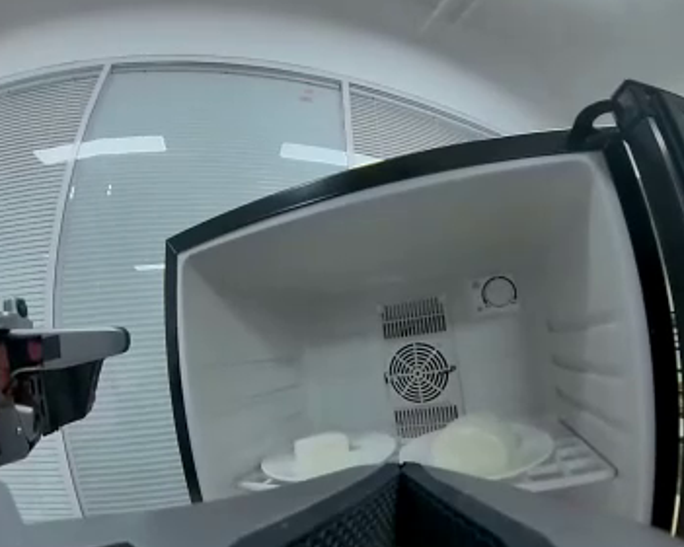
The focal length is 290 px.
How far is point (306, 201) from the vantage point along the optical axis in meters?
0.241

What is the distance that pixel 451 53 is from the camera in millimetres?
1850

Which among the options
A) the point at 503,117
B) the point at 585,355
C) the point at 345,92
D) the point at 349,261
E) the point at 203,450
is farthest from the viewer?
the point at 503,117

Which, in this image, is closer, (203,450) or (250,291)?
(203,450)

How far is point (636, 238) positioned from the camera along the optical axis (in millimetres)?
134

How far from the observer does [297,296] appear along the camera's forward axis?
438 millimetres

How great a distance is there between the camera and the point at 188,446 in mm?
250

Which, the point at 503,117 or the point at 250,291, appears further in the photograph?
the point at 503,117

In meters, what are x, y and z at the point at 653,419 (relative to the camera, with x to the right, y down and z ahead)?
(0.193, 0.086, 0.106)

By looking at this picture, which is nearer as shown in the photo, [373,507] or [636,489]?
[373,507]

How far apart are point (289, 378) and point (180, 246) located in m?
0.224

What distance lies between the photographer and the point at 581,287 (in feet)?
0.645

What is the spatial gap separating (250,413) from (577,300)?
36.1 centimetres

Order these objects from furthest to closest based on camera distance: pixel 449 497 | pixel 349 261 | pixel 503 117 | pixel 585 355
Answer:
pixel 503 117
pixel 349 261
pixel 585 355
pixel 449 497

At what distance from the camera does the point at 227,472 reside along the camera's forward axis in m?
0.260

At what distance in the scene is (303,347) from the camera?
1.461 feet

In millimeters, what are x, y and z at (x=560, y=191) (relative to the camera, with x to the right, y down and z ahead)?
(161, -69, 187)

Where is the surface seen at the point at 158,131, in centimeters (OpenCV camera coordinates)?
(-72.9, -56.9, 109.5)

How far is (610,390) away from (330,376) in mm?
358

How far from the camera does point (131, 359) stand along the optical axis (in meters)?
0.859

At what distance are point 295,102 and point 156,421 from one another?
53.89 inches

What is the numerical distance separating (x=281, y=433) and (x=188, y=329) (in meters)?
0.181

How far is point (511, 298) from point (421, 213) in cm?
20.3
